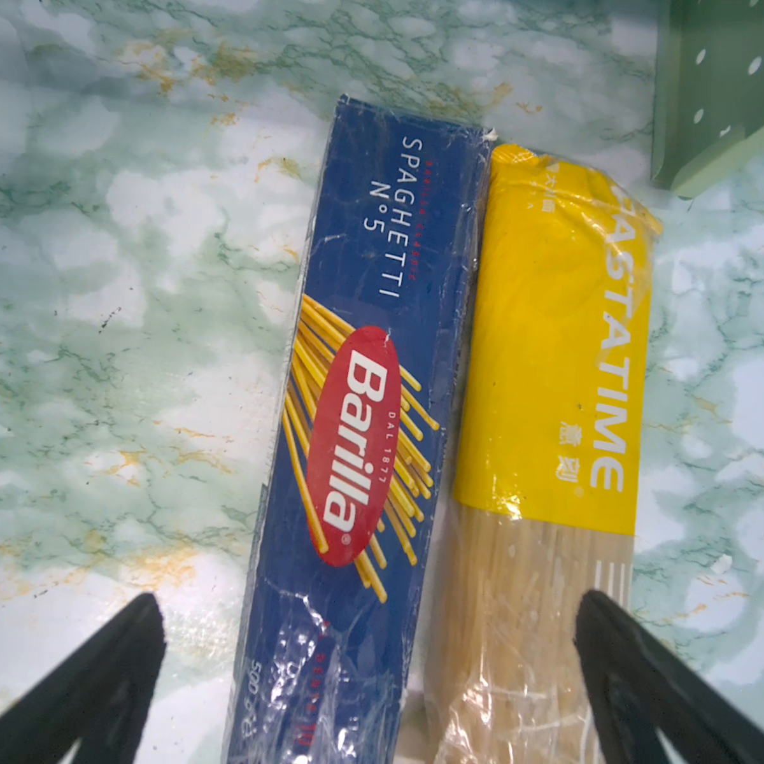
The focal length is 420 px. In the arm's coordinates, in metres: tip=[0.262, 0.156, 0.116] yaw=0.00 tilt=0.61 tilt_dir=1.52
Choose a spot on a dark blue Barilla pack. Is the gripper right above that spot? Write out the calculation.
Dark blue Barilla pack: pixel (344, 518)
Going straight down, the gripper lands at: (357, 545)
Offset right in the image ≈ -0.005 m
Offset up in the image ≈ 0.009 m
Image right, in the arm's axes = (cos(yaw), sin(yaw)) = (cos(0.00), sin(0.00)) = (1.000, 0.000)
Image up, in the arm's axes = (-sin(yaw), cos(yaw)) = (0.000, 1.000)
Move = offset right × image right + offset up × image up = -0.005 × (1.000, 0.000) + 0.009 × (0.000, 1.000) = (-0.005, 0.009) m
Goal = tip + move = (0.262, 0.156) + (-0.005, 0.009) = (0.257, 0.165) m
Distance to move = √((-0.005)² + 0.009²) = 0.010 m
Lined up (within 0.02 m)? 0.010 < 0.02, so yes
